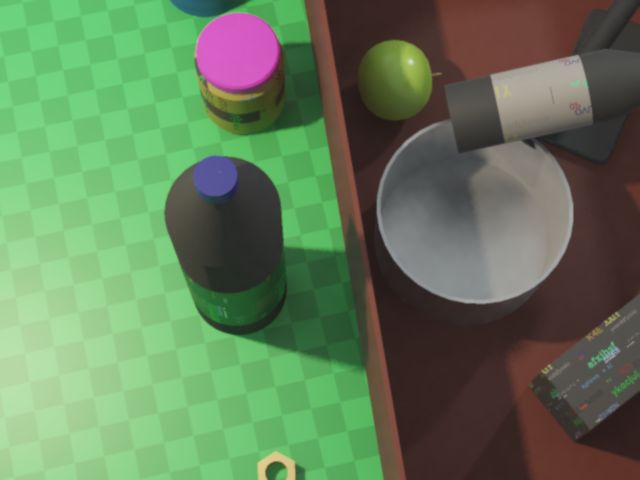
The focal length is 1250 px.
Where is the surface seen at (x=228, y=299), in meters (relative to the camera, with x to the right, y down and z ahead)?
(-0.074, 0.048, 1.013)

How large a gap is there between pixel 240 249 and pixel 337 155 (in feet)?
0.699

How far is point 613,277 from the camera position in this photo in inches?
45.60

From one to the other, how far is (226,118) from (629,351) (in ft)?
1.380

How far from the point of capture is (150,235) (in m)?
1.170

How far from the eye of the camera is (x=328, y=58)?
103.8 centimetres

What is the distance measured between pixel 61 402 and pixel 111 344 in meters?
0.068

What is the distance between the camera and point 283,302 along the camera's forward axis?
44.92 inches

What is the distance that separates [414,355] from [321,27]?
0.307 meters

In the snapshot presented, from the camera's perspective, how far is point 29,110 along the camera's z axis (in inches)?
47.45

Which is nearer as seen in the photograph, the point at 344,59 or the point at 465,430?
the point at 465,430

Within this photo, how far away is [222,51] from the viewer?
3.634 feet

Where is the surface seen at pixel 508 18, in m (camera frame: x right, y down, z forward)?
(0.187, -0.219, 1.234)

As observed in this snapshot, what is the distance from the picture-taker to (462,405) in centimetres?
112.3

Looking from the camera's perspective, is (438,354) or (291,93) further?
(291,93)

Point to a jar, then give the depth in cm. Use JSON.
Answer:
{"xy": [240, 73], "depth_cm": 110.2}

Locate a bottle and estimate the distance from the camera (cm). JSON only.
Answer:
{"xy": [229, 242], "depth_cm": 90.2}

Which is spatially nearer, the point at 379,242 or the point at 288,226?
the point at 379,242

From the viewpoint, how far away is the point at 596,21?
1225mm
